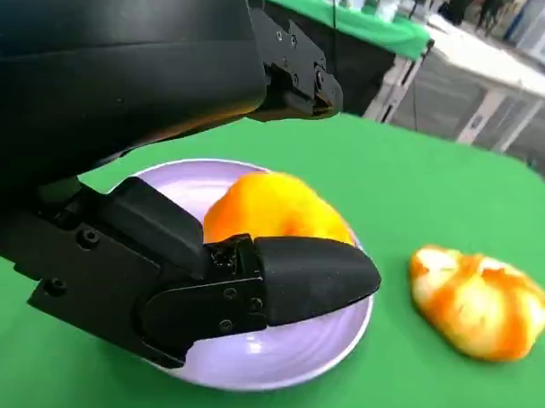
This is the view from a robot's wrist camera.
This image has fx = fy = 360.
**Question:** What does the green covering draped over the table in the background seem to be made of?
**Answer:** Cloth or fabric

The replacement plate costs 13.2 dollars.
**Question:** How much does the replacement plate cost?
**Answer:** The replacement plate costs 13.2 dollars.

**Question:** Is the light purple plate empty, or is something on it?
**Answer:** Something is on it

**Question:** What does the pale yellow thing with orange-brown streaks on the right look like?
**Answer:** It looks like a bread roll or bun.

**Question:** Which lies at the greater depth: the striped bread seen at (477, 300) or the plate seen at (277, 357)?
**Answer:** the striped bread

